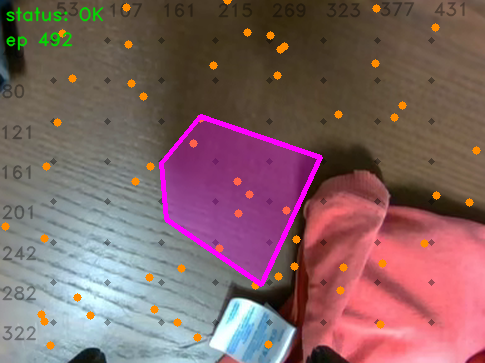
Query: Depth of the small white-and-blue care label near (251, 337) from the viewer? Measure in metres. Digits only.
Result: 0.201
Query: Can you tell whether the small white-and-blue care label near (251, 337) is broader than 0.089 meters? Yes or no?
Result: no
